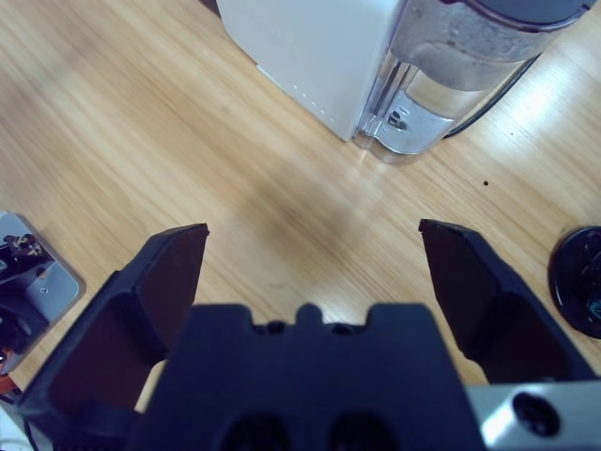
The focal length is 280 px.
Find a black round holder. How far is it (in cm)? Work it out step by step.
Location: (575, 265)
Opposite edges: (574, 231), (574, 328)
Span in the image = 328 - 231 = 97 px
True span: about 9.4 cm
Distance = focal length * true span / span in the image = 280 * 9.4 / 97 = 27.1 cm
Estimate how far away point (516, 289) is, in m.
0.071
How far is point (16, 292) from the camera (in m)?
0.235
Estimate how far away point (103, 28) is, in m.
0.291
